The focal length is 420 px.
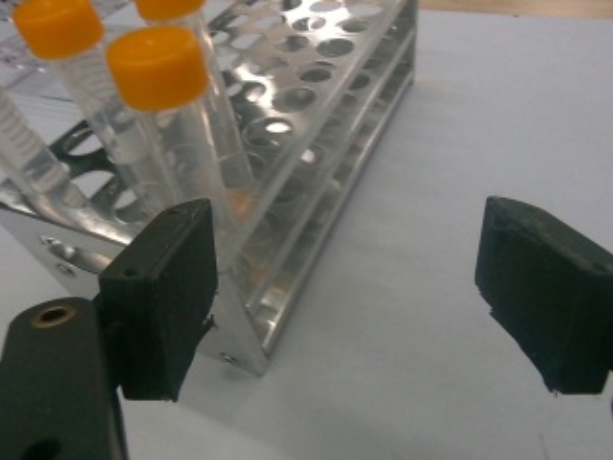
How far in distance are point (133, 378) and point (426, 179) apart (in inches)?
7.92

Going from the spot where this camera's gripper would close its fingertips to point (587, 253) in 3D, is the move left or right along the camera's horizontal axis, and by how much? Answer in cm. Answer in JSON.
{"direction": "right", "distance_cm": 3.8}

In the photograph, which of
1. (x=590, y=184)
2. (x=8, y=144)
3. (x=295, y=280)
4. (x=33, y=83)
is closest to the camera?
(x=8, y=144)

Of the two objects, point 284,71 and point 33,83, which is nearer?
point 284,71

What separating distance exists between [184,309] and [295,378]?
10.2cm

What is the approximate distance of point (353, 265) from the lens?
0.204 metres

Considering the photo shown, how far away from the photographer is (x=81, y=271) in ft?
0.541

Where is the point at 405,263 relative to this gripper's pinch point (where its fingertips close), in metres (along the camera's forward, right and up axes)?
(0.089, 0.036, -0.010)

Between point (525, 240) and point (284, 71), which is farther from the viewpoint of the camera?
point (284, 71)

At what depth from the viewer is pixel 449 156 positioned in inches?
9.84

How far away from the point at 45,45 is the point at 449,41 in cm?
31.9

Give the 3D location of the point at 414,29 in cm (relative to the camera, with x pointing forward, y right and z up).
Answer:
(27.5, 7.2, 13.4)

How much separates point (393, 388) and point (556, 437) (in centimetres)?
5.8

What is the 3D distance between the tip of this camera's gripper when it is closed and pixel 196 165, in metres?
0.050

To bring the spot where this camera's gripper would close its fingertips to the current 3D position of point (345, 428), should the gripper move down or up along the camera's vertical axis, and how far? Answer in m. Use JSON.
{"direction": "down", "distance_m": 0.068}

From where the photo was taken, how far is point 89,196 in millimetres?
147

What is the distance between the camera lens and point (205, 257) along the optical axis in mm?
94

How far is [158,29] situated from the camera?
0.100m

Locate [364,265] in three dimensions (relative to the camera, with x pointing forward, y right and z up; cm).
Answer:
(20.4, 2.9, -1.7)

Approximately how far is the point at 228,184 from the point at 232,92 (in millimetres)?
63

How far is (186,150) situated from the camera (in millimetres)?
114

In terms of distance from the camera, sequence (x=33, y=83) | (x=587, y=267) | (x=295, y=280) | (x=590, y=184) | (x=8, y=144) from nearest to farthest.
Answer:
(x=587, y=267) → (x=8, y=144) → (x=295, y=280) → (x=590, y=184) → (x=33, y=83)

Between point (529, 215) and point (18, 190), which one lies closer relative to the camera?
point (529, 215)

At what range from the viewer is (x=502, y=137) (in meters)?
0.256

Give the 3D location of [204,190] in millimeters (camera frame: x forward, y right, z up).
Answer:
(127, -31, 12)

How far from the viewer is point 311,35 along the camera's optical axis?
0.690ft

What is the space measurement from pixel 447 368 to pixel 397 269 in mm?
52
